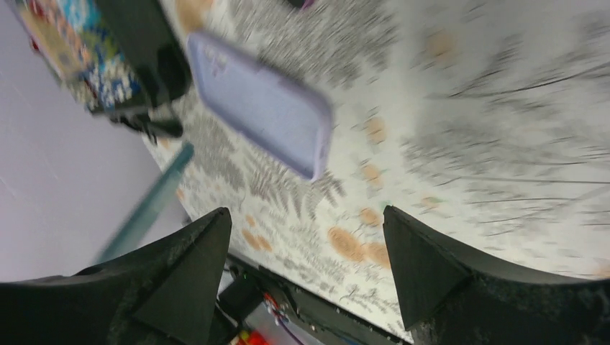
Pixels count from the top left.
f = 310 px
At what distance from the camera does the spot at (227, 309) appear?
Approximately 48.9 centimetres.
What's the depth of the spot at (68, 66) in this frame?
Approximately 33.8 centimetres.
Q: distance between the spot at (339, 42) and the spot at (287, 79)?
Approximately 5.6 centimetres.
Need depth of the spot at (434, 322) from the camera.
Approximately 8.9 centimetres.
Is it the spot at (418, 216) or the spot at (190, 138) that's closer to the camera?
The spot at (418, 216).
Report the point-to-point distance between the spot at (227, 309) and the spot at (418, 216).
Approximately 39.4 centimetres.
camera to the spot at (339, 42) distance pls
Approximately 17.3 centimetres.
